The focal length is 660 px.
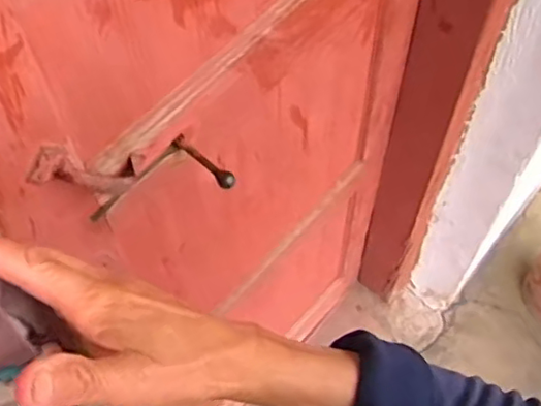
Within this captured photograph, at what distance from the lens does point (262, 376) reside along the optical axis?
1.207 feet

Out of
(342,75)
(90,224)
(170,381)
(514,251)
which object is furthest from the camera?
(514,251)

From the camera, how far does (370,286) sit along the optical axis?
5.315 ft

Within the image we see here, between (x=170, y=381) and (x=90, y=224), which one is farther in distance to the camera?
(x=90, y=224)

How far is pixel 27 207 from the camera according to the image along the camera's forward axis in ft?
1.684

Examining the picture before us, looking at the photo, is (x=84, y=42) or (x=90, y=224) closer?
(x=84, y=42)

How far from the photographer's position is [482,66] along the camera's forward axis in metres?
0.965

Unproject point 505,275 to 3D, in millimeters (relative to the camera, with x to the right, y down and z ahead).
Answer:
(634, 194, 1713)

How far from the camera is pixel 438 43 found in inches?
37.38

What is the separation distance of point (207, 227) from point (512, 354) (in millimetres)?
1082

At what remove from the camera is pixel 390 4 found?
0.853 meters

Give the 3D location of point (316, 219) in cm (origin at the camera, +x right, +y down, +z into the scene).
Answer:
(8.1, 2.9, 114.1)

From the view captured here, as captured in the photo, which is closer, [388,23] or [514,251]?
[388,23]

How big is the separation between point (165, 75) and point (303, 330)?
110.3 cm

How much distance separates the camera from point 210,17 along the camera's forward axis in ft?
1.910

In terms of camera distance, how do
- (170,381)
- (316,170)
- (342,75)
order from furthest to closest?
1. (316,170)
2. (342,75)
3. (170,381)

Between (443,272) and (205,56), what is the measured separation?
105.4cm

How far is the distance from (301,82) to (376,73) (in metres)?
0.222

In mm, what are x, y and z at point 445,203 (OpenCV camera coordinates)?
(351, 0, 1293)

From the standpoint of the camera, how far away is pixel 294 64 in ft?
2.423

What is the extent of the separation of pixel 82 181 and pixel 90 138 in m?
0.050

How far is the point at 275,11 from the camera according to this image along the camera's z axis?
64.8 cm

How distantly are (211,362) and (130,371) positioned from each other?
0.046 meters
